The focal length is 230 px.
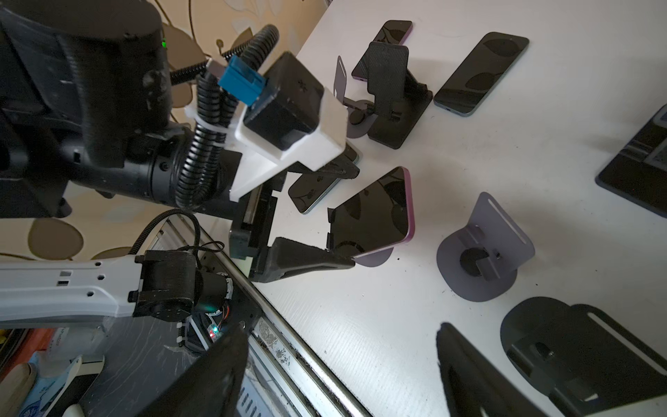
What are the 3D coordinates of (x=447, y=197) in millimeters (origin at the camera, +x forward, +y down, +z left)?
(336, -8, -155)

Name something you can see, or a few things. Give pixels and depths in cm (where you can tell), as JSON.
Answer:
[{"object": "table", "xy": [415, 325], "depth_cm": 29.6}, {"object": "empty grey stand", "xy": [487, 248], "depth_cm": 24.6}, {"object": "phone", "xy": [379, 209]}, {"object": "darker stand", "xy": [577, 346], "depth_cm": 17.5}]

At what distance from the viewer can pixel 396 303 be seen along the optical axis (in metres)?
0.31

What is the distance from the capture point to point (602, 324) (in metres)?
0.16

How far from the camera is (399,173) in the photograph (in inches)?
8.83

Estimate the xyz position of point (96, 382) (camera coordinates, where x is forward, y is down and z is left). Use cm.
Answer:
(50.1, 35.6, 51.9)

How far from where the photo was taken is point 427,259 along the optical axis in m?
0.32

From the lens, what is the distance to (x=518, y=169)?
31.0 centimetres

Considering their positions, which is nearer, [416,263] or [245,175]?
[245,175]

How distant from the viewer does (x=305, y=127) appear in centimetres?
12.1

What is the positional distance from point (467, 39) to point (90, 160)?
0.54 metres

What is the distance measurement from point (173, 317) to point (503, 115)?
567 mm

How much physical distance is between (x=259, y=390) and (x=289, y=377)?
5.0 centimetres

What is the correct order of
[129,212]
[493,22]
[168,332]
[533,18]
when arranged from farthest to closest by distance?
[129,212], [168,332], [493,22], [533,18]

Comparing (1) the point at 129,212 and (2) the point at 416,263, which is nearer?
(2) the point at 416,263

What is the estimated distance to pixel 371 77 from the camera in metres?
0.36

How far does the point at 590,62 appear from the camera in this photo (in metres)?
0.32

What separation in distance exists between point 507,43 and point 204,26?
60.9 centimetres
